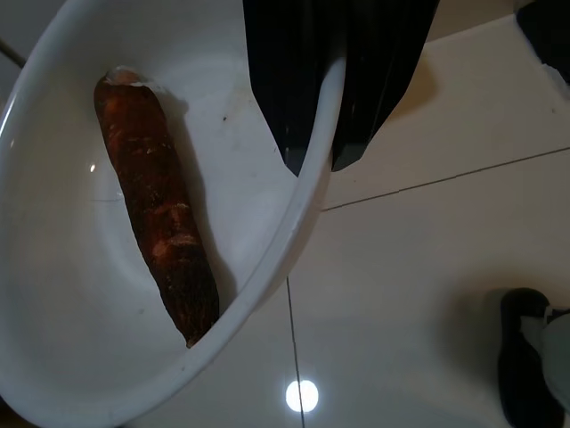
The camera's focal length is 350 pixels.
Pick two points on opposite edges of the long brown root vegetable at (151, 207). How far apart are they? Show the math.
Real size ≈ 2.2 cm
Edges: (129, 215), (188, 196)
Size in pixels = √((188 - 129)² + (215 - 196)²) = 62 px
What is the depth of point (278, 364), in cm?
60.4
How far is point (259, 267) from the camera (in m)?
0.07
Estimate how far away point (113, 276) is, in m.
0.15
